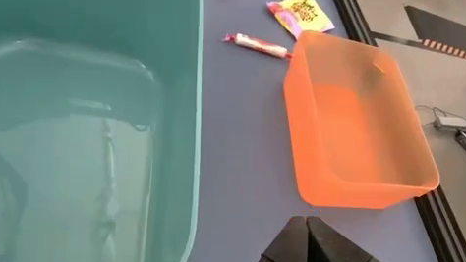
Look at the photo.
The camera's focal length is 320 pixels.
Quick one: depth of the green bin at pixel (78, 166) (m)? 0.250 m
Quick one: depth of the orange bin at pixel (353, 126) (m)? 0.391 m
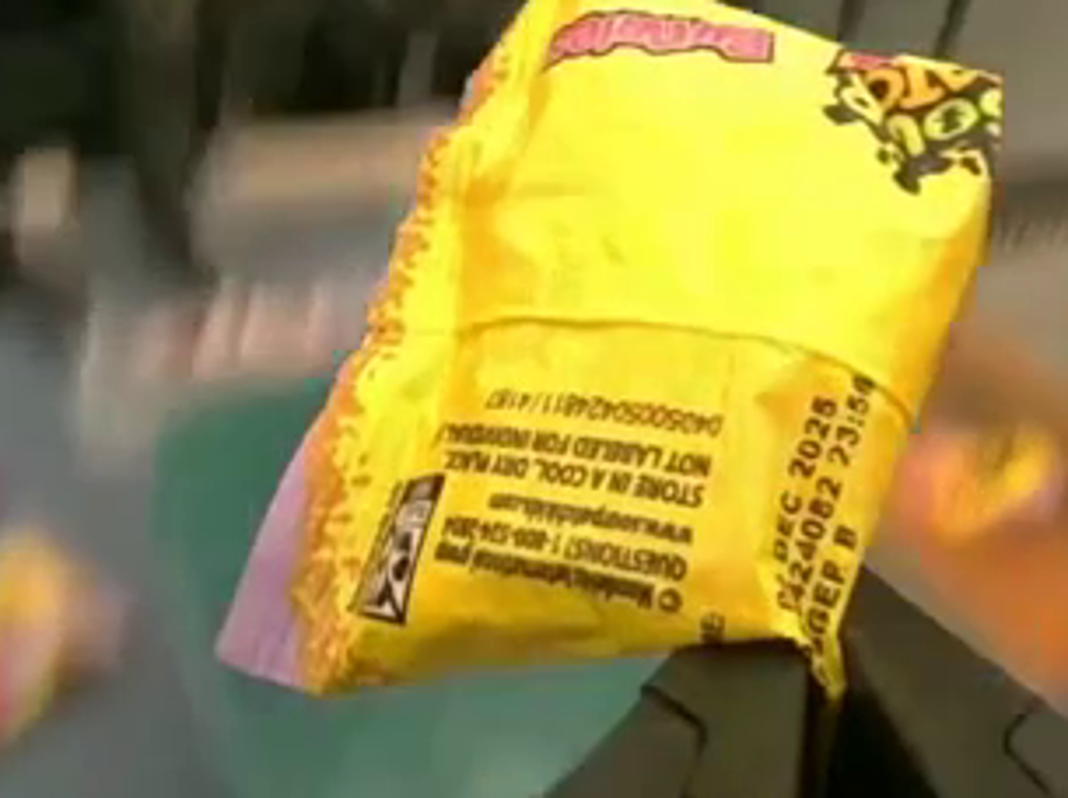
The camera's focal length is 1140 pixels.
Quick one: depth of the yellow packet at pixel (632, 327) (m)? 0.093 m
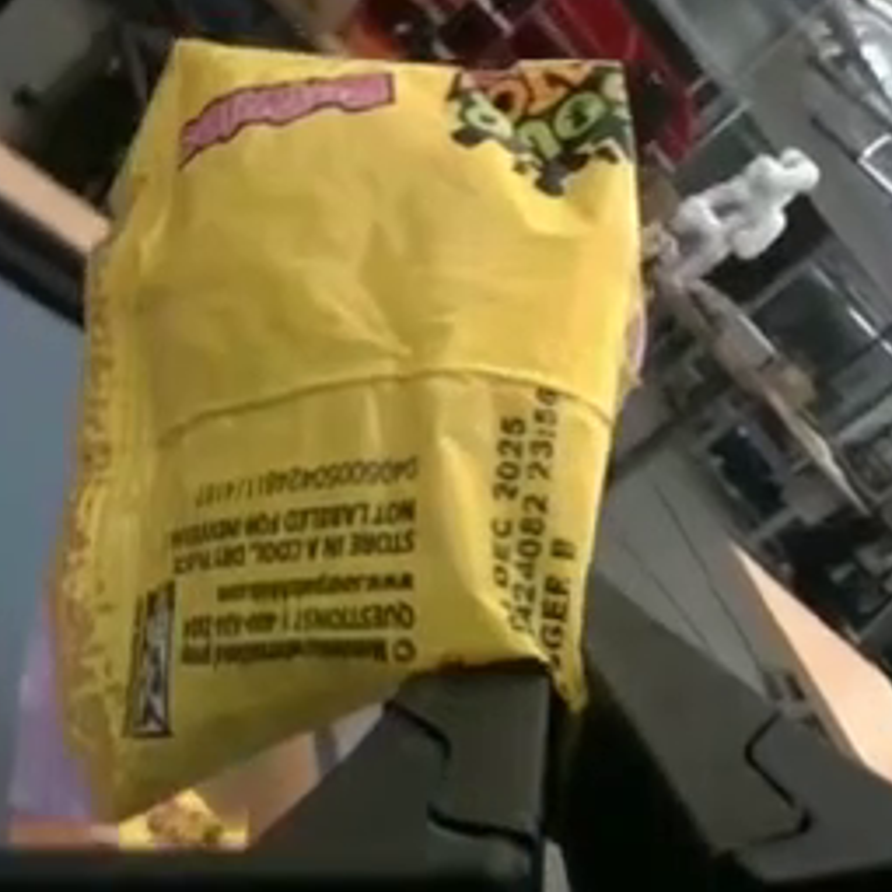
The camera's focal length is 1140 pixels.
Quick one: depth of the yellow packet at pixel (348, 411) (m)? 0.093 m
